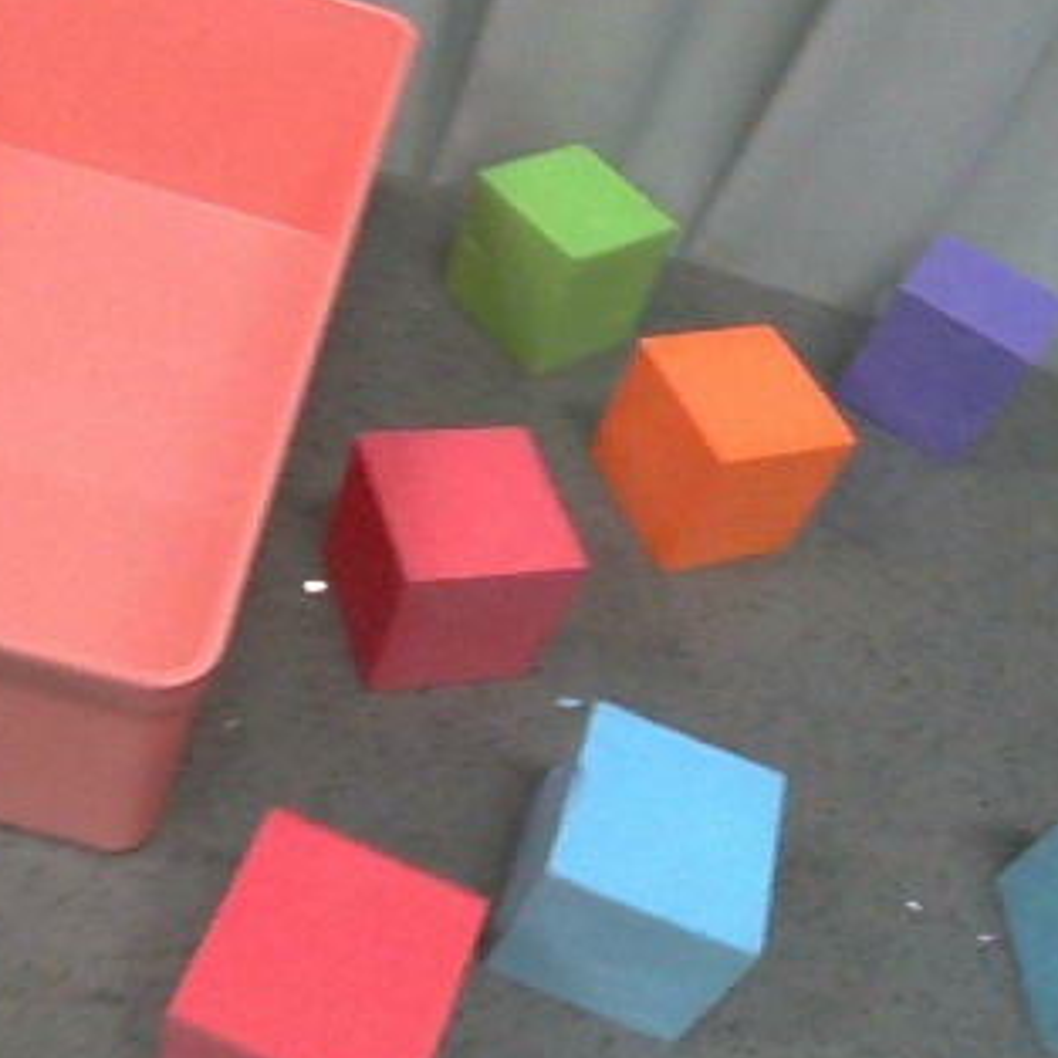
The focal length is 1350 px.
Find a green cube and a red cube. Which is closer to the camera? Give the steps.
Green cube: pixel (559, 255), depth: about 52.8 cm
Red cube: pixel (319, 995), depth: about 31.3 cm
Comparison: 31.3 < 52.8
Closer: red cube
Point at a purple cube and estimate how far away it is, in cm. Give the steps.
Location: (965, 329)
Edges: (898, 433), (1006, 265)
Span in pixels = sqrt((1006 - 898)^2 + (433 - 265)^2) = 200 px
Actual span: about 8.3 cm
Distance = focal length * actual span / span in pixels = 1350 * 8.3 / 200 = 56.0 cm
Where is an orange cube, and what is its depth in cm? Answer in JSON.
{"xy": [725, 441], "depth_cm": 46.8}
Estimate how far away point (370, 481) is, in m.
0.419
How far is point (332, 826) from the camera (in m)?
0.410
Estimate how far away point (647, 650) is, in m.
0.483
